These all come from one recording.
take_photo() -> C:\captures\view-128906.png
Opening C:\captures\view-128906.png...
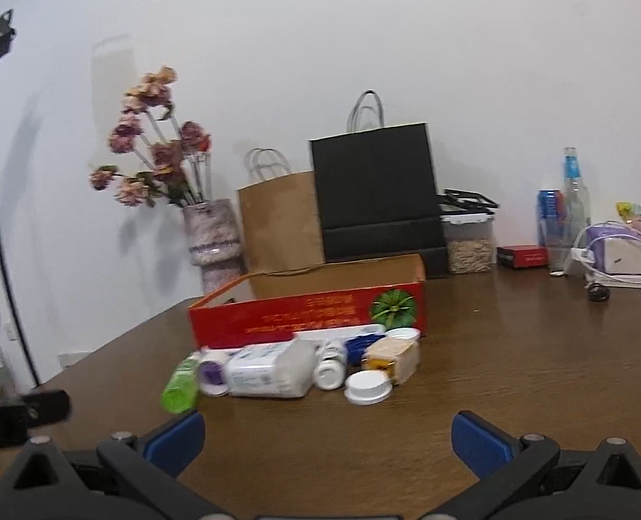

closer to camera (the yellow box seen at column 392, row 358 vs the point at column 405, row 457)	The point at column 405, row 457.
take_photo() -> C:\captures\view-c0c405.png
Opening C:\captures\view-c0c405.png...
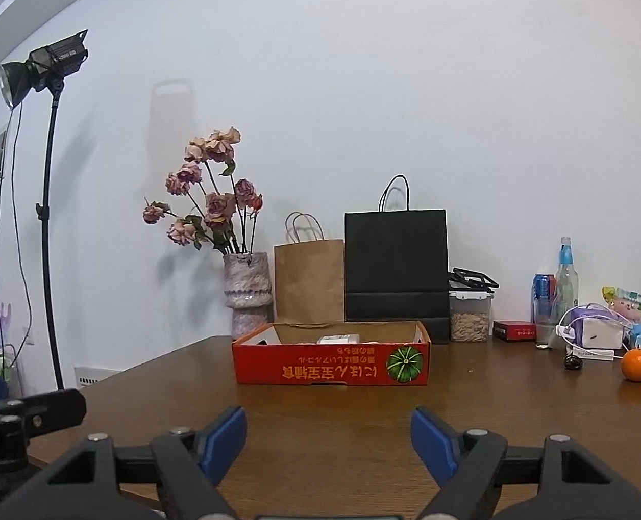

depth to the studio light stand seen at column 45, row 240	93.9 cm.
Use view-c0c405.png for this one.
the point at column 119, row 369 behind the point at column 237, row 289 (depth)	27.7 cm.
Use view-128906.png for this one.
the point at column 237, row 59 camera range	89.6 cm.
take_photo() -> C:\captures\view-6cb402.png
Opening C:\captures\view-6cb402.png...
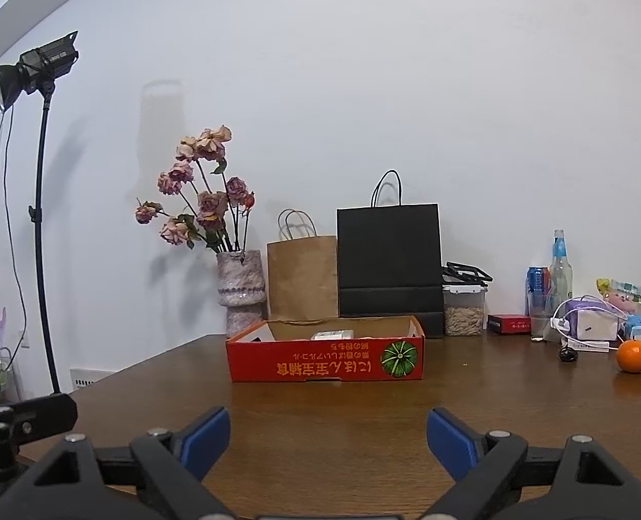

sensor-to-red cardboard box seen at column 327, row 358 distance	59.1 cm.
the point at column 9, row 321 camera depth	145.6 cm.
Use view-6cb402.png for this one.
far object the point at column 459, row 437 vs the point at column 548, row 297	The point at column 548, row 297.
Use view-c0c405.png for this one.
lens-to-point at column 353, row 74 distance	104.7 cm.
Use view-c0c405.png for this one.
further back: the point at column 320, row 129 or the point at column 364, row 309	The point at column 320, row 129.
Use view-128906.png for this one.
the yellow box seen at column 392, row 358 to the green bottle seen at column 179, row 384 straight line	22.0 cm.
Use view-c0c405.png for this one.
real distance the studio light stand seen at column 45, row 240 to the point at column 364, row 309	96.8 cm.
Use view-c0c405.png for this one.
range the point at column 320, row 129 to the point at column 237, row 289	51.9 cm.
